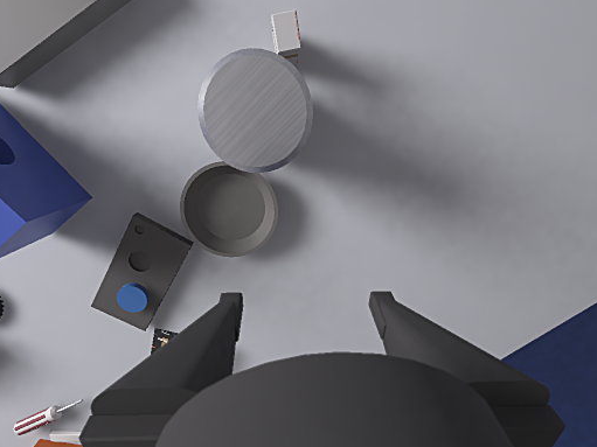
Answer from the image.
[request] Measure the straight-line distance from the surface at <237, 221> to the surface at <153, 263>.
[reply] around 9.4 cm
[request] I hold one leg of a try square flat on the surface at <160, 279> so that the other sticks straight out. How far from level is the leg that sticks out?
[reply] around 90 deg
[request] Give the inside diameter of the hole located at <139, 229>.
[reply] around 0.9 cm
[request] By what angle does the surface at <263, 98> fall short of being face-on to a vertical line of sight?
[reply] around 0 deg
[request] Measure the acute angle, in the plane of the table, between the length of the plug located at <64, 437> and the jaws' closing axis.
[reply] around 4 deg
